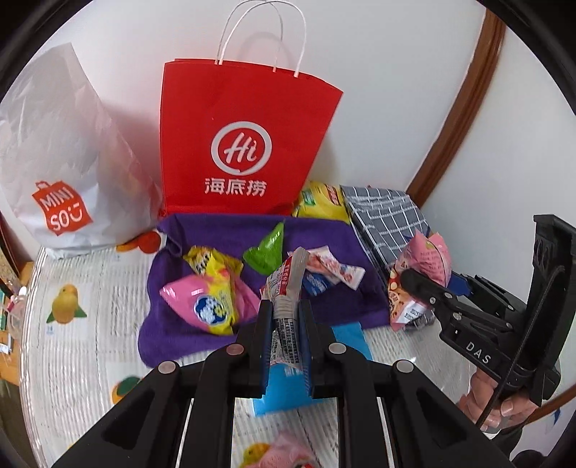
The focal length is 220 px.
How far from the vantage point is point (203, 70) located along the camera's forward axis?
0.17 meters

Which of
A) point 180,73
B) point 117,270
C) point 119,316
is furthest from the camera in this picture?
point 117,270

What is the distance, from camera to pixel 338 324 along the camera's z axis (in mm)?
258

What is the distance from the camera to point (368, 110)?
39.0 centimetres

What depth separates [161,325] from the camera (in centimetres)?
21.1

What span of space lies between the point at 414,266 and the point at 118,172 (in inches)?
13.76

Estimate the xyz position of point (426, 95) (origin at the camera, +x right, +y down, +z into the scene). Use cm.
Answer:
(36.0, -39.1, 36.8)

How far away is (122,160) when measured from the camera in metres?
0.22

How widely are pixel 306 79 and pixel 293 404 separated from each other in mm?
361

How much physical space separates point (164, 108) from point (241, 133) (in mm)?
108

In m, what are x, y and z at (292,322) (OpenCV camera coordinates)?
(0.004, 0.035, 0.105)

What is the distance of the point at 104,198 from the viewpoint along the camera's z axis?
20.9 centimetres

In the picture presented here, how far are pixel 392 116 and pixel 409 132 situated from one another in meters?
0.09

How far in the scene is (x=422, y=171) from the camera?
564mm

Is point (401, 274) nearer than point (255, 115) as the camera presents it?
Yes

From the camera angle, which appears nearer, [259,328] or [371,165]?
[259,328]

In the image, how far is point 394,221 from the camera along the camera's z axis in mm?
487
